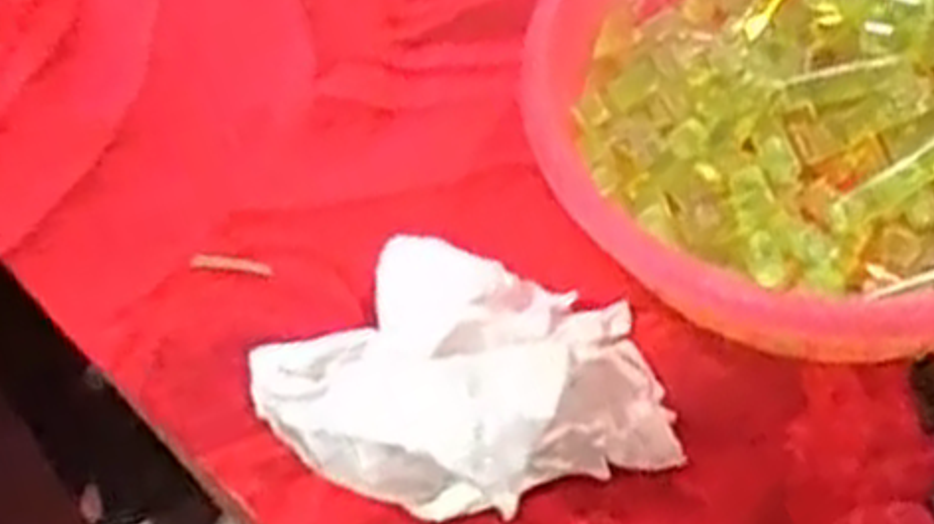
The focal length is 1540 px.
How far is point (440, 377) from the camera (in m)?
0.35
